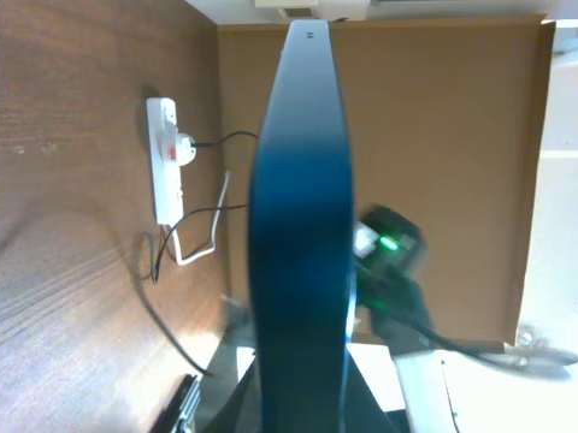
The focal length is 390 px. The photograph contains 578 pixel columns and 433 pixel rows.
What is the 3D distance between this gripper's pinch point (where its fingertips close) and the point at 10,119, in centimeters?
40.2

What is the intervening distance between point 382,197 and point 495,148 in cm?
29.7

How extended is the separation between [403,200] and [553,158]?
192.6 cm

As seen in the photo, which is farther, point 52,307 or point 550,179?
point 550,179

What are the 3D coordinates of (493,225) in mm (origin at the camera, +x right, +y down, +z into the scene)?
(518, 23, 956)

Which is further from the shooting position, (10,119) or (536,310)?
(536,310)

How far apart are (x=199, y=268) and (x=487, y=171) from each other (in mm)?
723

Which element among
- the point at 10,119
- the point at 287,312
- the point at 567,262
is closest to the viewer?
the point at 287,312

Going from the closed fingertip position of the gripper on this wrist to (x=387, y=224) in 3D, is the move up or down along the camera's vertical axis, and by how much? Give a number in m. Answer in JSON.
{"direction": "up", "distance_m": 0.026}

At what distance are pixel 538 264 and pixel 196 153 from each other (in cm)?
252.8

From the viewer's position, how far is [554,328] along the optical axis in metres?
2.58

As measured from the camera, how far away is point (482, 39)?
2.875ft

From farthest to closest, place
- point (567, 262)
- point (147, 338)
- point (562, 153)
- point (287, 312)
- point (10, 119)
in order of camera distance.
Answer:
point (567, 262) → point (562, 153) → point (147, 338) → point (10, 119) → point (287, 312)

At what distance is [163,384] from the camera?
69.8 centimetres

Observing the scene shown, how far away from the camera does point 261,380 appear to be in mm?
64

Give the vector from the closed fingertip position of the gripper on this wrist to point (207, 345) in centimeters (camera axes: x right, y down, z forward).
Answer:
(-19.3, 26.9, 83.0)

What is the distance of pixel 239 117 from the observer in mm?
1019

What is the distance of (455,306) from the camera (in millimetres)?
1020

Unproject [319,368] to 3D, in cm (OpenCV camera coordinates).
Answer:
(0.5, 2.4, 6.1)

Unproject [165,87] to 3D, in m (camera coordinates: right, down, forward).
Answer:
(-0.213, -0.225, 0.693)

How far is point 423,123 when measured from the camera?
93.2 centimetres

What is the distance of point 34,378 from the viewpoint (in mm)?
406

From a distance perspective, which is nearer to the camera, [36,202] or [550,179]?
[36,202]

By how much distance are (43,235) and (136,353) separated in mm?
269

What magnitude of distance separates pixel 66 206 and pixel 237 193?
627 millimetres

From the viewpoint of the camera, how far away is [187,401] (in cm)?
76.6

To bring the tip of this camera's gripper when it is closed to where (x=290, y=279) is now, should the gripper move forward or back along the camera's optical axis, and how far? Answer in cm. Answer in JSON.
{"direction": "back", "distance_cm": 4.0}
